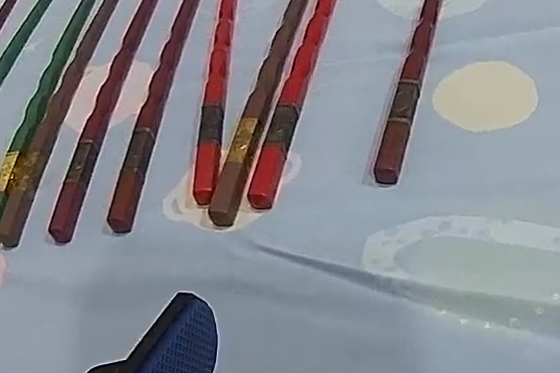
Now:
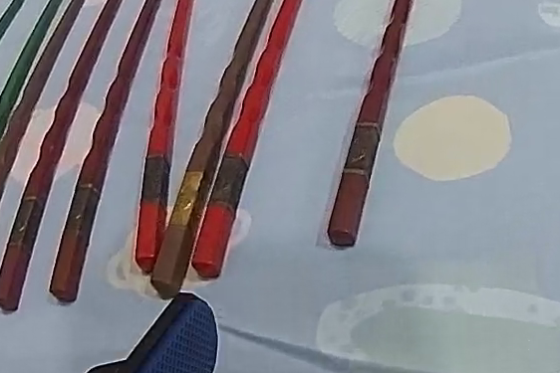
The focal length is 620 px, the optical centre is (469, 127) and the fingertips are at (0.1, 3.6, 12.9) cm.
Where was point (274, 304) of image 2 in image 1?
[323, 232]
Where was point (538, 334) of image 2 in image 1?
out of view
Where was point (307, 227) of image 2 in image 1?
[354, 166]
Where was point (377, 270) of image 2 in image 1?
[417, 203]
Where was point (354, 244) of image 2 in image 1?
[396, 181]
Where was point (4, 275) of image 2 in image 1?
[60, 208]
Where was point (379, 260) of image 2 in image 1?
[418, 195]
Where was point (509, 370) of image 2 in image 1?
[536, 290]
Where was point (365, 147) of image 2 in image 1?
[407, 100]
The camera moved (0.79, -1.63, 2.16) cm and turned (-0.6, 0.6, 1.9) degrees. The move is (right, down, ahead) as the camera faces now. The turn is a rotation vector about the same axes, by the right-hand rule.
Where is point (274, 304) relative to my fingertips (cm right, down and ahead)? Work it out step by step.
In image 1: (323, 232)
Lens distortion: too large to triangulate
Depth: about 15.0 cm
Right of the camera: about -5.0 cm
Down from the camera: about 4.6 cm
Offset = (right, down, depth) - fingertips = (-5.0, 4.6, 15.0) - (0.1, 3.6, 12.9) = (-5.1, 1.0, 2.1) cm
Between the fingers? no
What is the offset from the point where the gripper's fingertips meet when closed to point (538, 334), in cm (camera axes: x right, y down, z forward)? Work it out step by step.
In image 1: out of view, so can't triangulate
Depth: about 14.3 cm
Right of the camera: about 1.7 cm
Down from the camera: about 5.0 cm
Offset = (right, down, depth) - fingertips = (1.7, 5.0, 14.3) - (0.1, 3.6, 12.9) = (1.6, 1.4, 1.4) cm
Between the fingers? maybe
